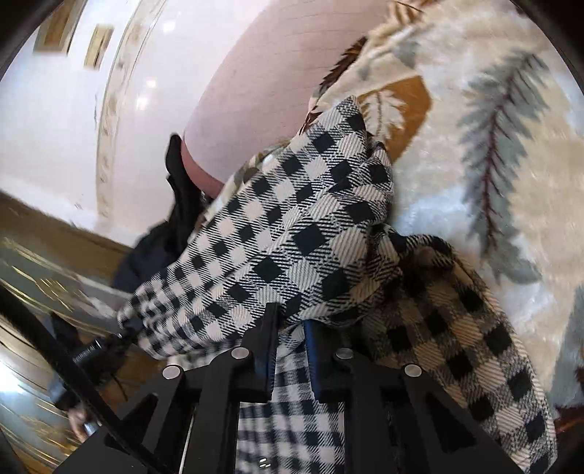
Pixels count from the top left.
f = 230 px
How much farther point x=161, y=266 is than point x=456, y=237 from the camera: 42.9 centimetres.
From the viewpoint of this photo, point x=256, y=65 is 30.7 centimetres away.
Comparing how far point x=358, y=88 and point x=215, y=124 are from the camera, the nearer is point x=358, y=88.
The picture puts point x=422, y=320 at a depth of 10.4 centimetres.
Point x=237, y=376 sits 7.0 centimetres from the camera.
